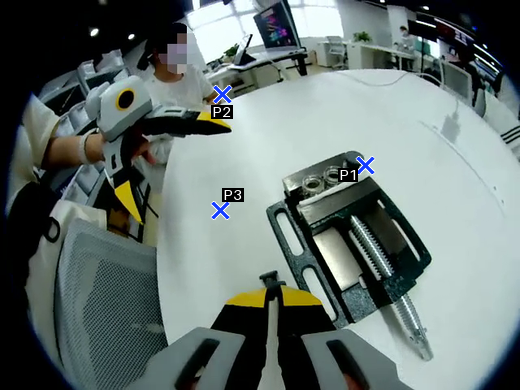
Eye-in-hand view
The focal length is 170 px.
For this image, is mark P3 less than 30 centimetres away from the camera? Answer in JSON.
{"estimate": true}
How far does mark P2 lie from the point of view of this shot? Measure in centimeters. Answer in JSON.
{"estimate_cm": 164.0}
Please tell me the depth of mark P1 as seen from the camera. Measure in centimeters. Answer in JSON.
{"estimate_cm": 21.1}
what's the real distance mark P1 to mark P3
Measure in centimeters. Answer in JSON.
{"estimate_cm": 21.2}
